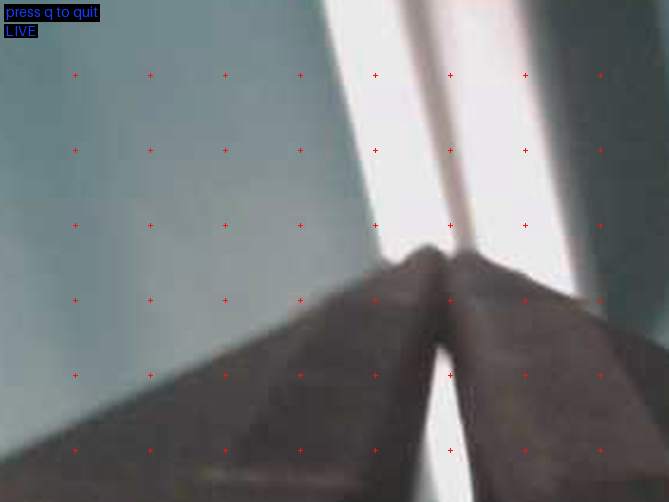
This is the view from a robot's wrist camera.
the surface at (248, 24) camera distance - 11.5 in.
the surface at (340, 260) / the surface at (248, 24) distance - 2.0 in.
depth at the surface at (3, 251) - 12.4 in.
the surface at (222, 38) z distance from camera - 11.5 in.
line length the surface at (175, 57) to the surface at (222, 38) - 0.4 in.
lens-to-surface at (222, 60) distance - 11.6 in.
